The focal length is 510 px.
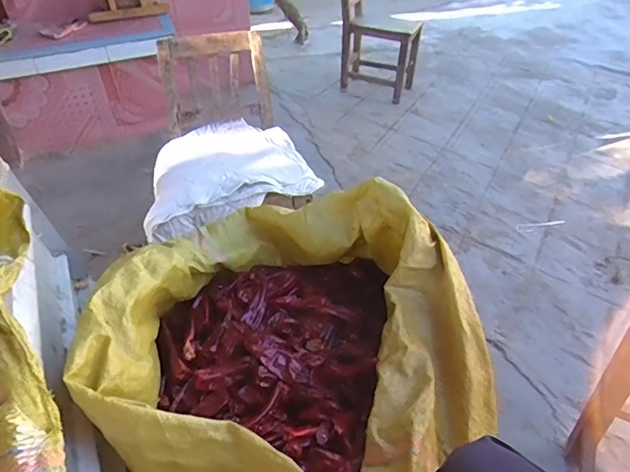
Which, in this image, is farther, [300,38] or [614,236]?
[300,38]

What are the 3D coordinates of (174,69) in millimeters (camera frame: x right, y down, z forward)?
(-351, -416, 1259)

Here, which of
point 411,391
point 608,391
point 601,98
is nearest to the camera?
point 411,391

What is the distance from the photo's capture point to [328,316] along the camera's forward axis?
883 millimetres

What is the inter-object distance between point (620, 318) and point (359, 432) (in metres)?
0.89

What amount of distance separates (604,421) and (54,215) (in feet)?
5.53

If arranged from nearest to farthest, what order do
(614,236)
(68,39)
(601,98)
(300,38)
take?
(614,236) < (68,39) < (601,98) < (300,38)

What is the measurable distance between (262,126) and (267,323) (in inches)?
26.96

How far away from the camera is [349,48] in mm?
2078

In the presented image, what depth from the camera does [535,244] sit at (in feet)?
5.09

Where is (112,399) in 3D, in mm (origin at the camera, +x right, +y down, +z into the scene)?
(-228, 184, 569)

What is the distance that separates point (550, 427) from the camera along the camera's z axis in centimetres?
104.0

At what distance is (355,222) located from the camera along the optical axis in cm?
89.9

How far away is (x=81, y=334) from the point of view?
1.993 feet

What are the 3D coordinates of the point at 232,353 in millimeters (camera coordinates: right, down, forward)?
(-135, 192, 830)

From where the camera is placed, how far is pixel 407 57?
6.701 ft

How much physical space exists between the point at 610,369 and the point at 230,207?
91.4 cm

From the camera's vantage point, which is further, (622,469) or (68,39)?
(68,39)

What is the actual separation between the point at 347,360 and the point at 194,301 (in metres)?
0.30

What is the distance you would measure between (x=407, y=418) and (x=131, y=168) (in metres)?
1.39

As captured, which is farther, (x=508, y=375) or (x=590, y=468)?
(x=508, y=375)

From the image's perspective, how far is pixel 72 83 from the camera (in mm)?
1838

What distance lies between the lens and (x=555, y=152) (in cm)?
201.0
